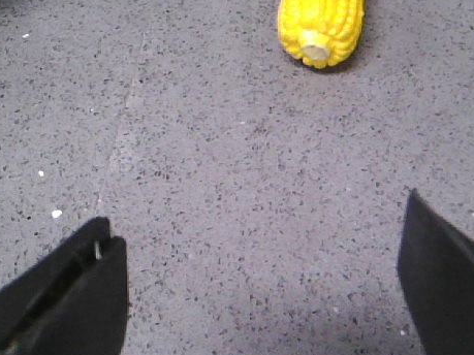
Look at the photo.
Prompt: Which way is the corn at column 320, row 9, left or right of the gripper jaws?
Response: right

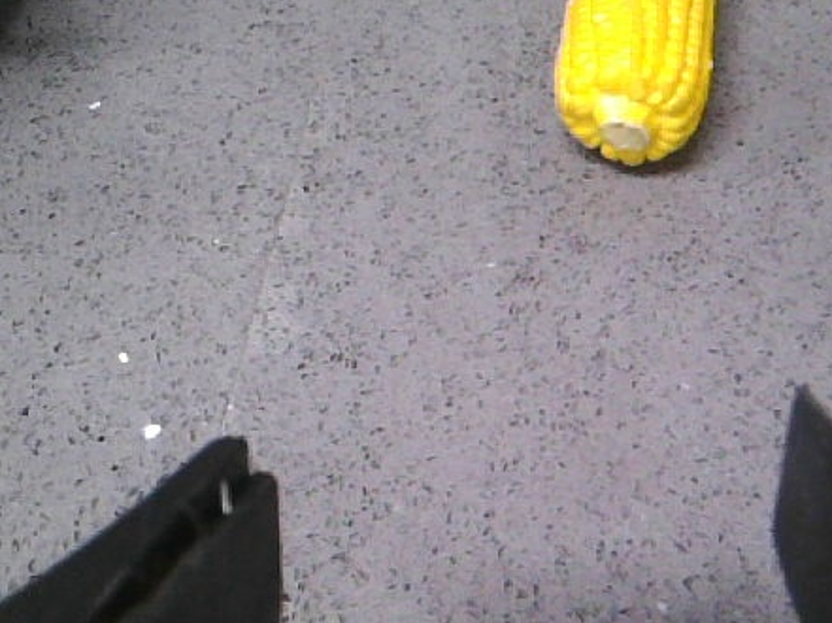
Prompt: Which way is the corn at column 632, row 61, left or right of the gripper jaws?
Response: right

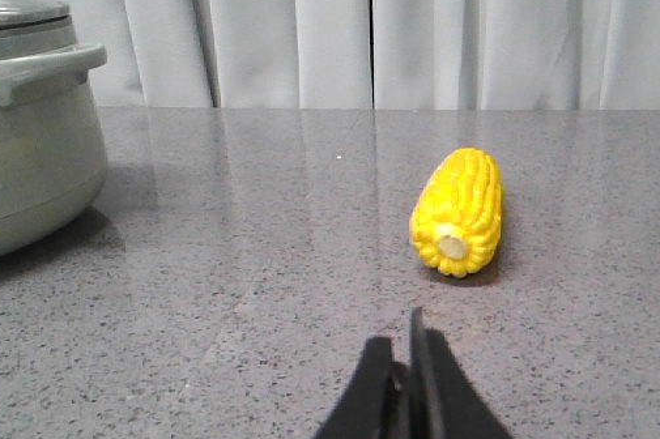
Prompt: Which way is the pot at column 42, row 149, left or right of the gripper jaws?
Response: left

